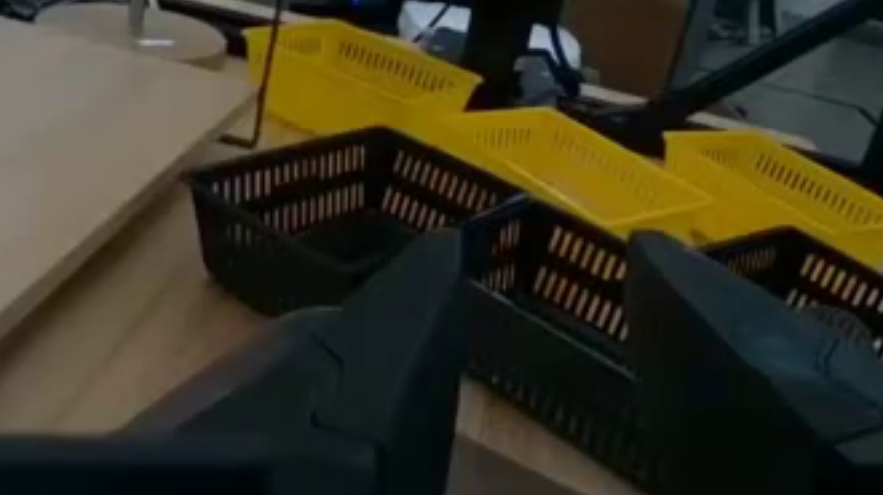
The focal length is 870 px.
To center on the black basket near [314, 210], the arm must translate left.
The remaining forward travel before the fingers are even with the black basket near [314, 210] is 365 mm.
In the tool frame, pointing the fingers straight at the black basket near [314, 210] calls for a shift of 107 mm to the left and 164 mm down.
